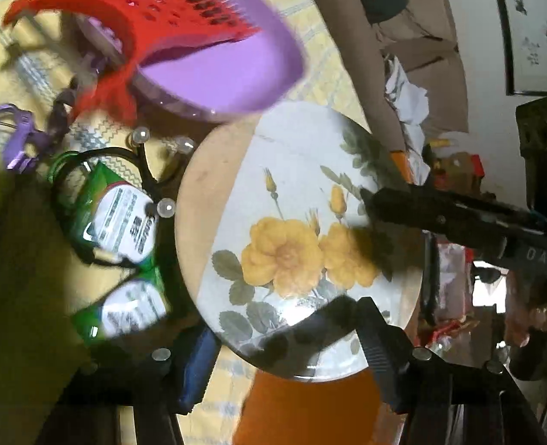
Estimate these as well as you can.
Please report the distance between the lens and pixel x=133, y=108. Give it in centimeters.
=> about 9.9 cm
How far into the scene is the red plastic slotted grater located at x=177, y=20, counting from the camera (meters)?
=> about 0.092 m
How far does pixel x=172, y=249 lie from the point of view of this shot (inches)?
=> about 4.6 in
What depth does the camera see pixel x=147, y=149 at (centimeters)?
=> about 10.6 cm
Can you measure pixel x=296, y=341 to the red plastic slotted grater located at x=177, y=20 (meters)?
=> about 0.157 m
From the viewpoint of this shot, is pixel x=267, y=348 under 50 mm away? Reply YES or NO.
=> NO
